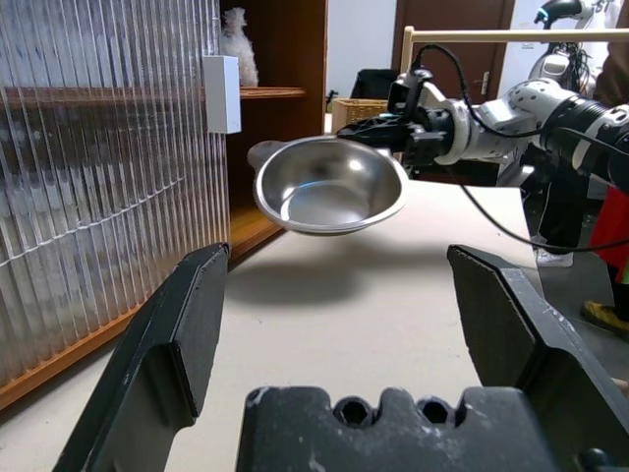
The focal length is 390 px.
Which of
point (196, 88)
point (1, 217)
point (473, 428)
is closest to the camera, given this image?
point (473, 428)

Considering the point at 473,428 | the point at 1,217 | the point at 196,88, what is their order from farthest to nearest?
1. the point at 196,88
2. the point at 1,217
3. the point at 473,428

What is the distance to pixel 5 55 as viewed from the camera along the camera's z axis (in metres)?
0.180

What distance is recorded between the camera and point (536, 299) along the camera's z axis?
0.078 m

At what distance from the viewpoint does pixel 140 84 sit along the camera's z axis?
247 mm

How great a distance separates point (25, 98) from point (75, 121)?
0.027 metres

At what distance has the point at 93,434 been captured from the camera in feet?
0.199

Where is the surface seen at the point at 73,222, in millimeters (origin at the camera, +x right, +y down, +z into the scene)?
(-139, -8, 221)

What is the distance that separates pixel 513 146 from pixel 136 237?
392 mm

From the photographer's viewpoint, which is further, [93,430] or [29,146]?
[29,146]

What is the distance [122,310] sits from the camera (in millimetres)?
265

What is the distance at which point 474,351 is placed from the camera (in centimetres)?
9.4

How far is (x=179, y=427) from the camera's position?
7.7 cm

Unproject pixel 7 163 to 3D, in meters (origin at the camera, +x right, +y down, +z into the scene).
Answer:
(-0.151, -0.036, 0.188)

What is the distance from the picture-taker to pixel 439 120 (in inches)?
16.08

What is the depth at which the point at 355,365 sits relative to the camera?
0.864ft

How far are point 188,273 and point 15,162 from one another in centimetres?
16.8

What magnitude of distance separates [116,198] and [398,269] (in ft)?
0.859

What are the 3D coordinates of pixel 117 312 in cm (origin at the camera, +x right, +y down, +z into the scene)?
(-13.5, 5.2, 26.4)

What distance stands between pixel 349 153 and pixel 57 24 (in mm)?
263

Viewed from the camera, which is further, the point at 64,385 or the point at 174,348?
the point at 64,385

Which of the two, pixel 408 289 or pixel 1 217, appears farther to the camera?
pixel 408 289

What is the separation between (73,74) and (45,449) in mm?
202
